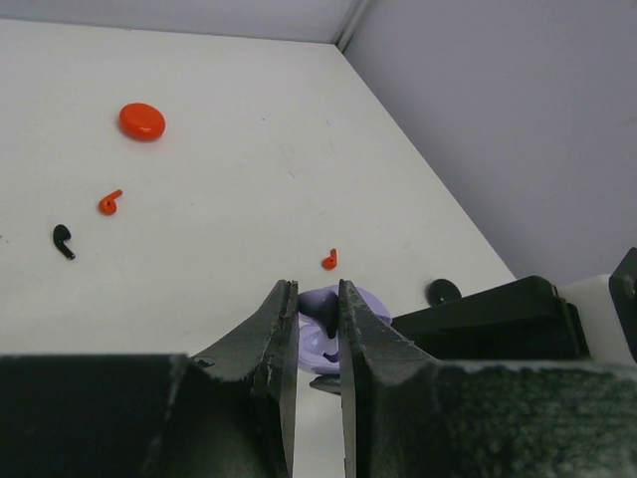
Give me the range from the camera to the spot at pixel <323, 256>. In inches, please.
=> 18.8 inches or so.
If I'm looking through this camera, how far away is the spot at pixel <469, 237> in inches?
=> The spot at pixel <469, 237> sits about 25.2 inches away.
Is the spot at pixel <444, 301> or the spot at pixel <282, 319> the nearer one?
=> I'd say the spot at pixel <282, 319>.
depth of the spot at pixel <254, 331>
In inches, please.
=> It's about 3.7 inches away.
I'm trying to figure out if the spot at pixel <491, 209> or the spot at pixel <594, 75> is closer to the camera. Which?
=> Looks like the spot at pixel <594, 75>.
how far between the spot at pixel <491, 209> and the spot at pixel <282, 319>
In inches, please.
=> The distance is about 26.0 inches.
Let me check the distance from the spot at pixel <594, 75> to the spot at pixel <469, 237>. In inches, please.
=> They're about 11.0 inches apart.
